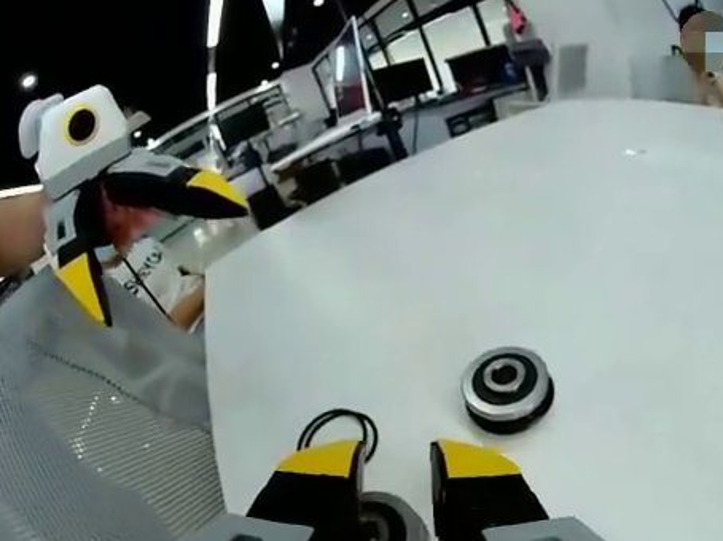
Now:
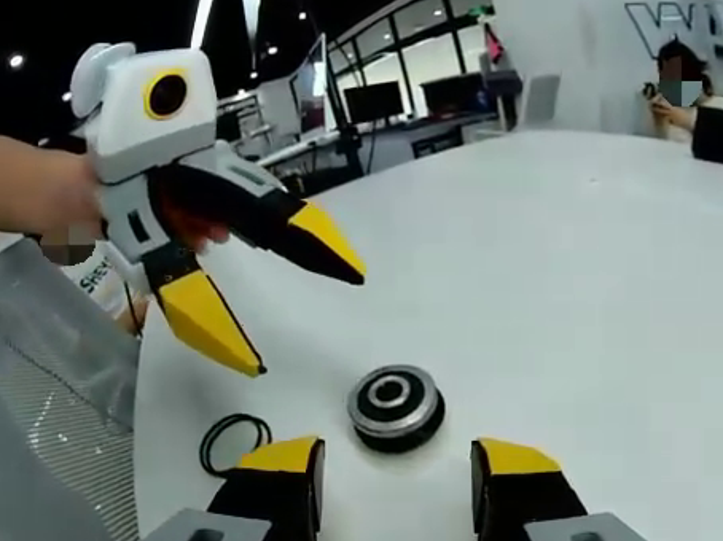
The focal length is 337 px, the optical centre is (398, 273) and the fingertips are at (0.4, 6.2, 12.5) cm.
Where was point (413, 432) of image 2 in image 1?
[526, 415]
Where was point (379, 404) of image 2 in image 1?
[495, 388]
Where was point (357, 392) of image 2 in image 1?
[471, 375]
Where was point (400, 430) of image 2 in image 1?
[515, 413]
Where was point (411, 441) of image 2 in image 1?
[523, 423]
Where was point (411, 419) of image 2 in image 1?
[526, 402]
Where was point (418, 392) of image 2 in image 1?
[532, 375]
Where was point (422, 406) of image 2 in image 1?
[536, 390]
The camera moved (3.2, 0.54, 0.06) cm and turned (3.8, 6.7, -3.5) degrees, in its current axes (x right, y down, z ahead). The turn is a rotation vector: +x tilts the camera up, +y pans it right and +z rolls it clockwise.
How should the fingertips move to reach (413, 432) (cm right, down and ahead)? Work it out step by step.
Match in image 1: (526, 415)
Lens distortion: too large to triangulate
Depth ≈ 13.2 cm
Right of the camera ≈ 0.7 cm
Down from the camera ≈ 6.8 cm
Offset = (right, down, depth) - fingertips = (0.7, 6.8, 13.2) - (0.4, 6.2, 12.5) = (0.3, 0.6, 0.7) cm
Would closing now pinch that exact spot? maybe
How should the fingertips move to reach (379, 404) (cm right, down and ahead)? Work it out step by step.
Match in image 1: (495, 388)
Lens distortion: too large to triangulate
Depth ≈ 14.0 cm
Right of the camera ≈ -0.8 cm
Down from the camera ≈ 5.8 cm
Offset = (right, down, depth) - fingertips = (-0.8, 5.8, 14.0) - (0.4, 6.2, 12.5) = (-1.2, -0.4, 1.5) cm
Would closing now pinch that exact spot? maybe
